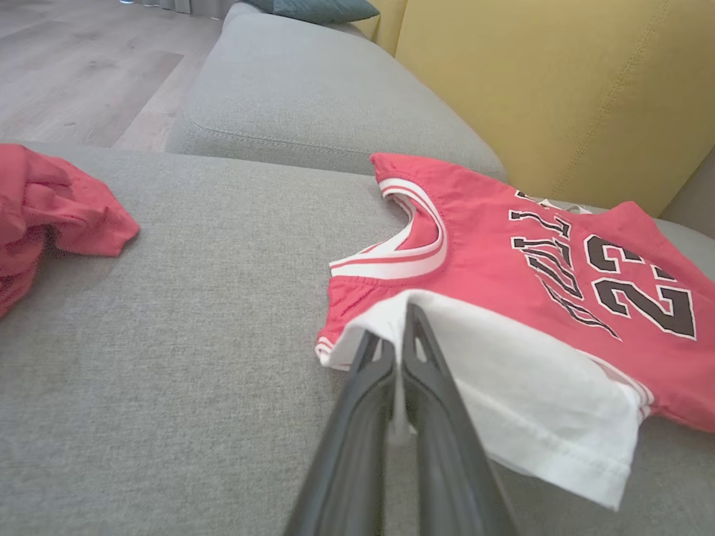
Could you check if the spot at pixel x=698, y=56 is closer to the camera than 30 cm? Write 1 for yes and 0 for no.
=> 0
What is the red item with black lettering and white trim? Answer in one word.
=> Jersey
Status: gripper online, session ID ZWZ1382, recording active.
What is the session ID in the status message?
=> ZWZ1382
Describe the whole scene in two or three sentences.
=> A grey sofa with a yellow back cushion has a red jersey with black lettering spread on it, and a gripper is holding a white part of the fabric. Another piece of red cloth lies bunched up on the left. A teal cushion and a wood-look floor can be seen in the background.
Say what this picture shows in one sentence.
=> A gripper is pinching white fabric at the edge of a red sports jersey lying on a grey sofa.
